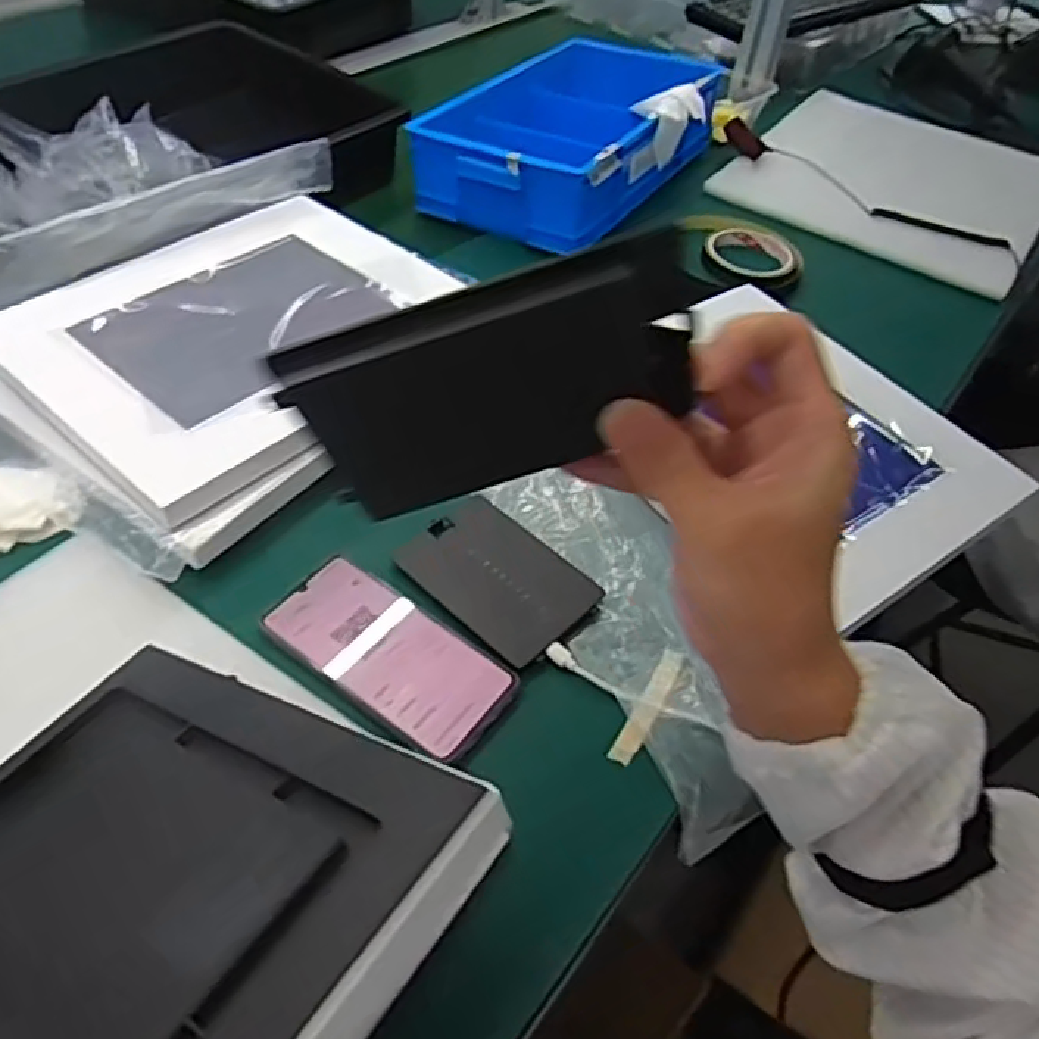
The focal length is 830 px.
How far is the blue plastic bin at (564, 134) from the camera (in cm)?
89.7
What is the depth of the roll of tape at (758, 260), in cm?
83.1
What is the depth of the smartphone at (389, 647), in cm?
49.8
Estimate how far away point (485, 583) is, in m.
0.540
